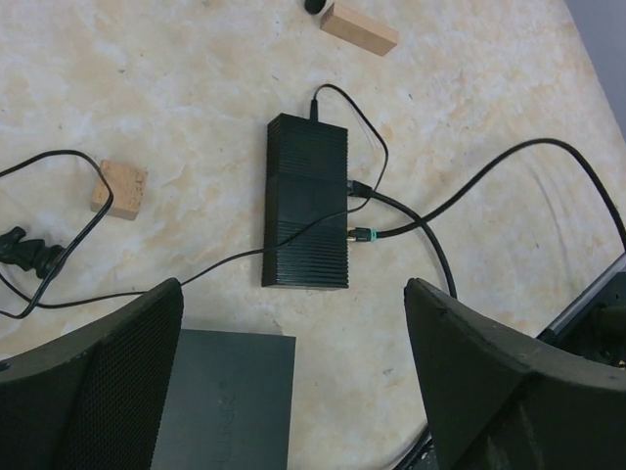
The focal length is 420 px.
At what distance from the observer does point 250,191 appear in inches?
13.73

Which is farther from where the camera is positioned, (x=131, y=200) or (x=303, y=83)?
(x=303, y=83)

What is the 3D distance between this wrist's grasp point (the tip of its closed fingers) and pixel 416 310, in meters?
0.042

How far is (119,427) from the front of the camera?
0.304 ft

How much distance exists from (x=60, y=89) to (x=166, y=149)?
0.083m

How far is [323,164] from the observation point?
1.162 feet

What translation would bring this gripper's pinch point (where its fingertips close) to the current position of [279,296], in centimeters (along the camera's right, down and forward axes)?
(-2.1, 3.1, 19.7)

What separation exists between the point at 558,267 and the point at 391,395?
288 mm

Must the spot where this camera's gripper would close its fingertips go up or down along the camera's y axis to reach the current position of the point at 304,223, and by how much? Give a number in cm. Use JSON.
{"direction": "up", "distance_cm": 2.8}

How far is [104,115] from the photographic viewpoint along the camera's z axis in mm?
303

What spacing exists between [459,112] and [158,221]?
355 mm

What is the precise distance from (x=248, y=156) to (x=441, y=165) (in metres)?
0.218

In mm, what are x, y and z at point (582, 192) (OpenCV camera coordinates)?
(359, -57, 576)

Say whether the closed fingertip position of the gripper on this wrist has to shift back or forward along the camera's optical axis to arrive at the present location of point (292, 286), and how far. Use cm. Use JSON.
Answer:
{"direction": "forward", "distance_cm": 18.2}

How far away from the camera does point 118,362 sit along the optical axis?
9.1 cm

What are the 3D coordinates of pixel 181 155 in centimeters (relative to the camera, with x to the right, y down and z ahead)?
(-10.3, -6.2, 32.5)

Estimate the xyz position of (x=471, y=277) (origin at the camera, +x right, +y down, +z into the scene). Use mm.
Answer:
(167, 45, 453)

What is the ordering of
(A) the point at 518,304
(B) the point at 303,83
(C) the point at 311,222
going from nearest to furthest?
(C) the point at 311,222 → (B) the point at 303,83 → (A) the point at 518,304

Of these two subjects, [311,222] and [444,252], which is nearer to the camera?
[311,222]

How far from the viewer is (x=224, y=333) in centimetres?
29.5

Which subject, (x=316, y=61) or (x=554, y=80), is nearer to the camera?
(x=316, y=61)

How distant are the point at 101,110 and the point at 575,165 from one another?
0.577 meters

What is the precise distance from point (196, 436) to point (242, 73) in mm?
286

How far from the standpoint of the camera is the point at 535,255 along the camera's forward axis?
50.9 centimetres

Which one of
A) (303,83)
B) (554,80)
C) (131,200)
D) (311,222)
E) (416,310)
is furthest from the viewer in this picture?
(554,80)

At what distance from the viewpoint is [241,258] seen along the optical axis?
335 mm

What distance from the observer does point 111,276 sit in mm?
288
